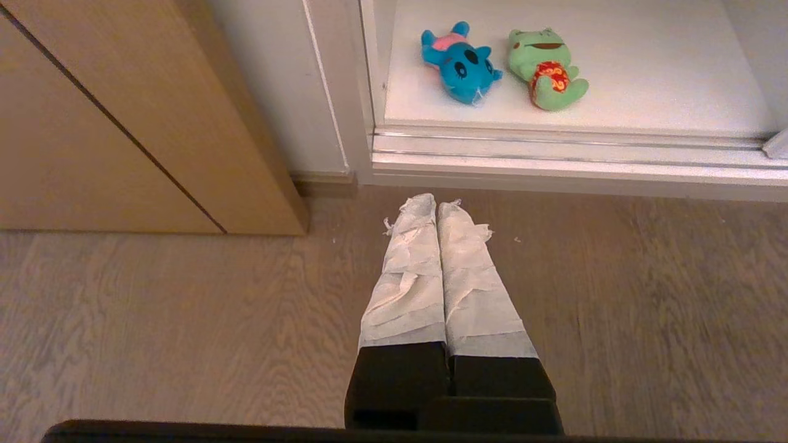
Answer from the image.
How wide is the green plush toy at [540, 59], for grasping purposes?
10.8 cm
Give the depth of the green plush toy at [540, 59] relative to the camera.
79.0 cm
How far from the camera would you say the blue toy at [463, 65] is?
77.0 cm
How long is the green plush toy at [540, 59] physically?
17.7 cm
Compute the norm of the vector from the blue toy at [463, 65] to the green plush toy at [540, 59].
15.8 cm
